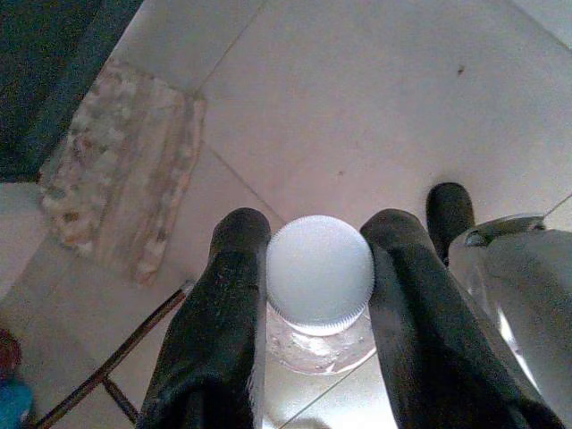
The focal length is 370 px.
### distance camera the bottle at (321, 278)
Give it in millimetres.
Close to 85 millimetres.

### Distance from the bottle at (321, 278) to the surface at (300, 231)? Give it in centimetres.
The distance is about 1.3 centimetres.

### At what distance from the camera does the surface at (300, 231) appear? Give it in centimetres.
Somewhere near 8.9 centimetres.

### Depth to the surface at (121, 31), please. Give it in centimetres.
Estimated at 69.0 centimetres.

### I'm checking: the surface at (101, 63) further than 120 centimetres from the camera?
no

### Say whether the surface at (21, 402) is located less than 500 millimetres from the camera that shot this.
no

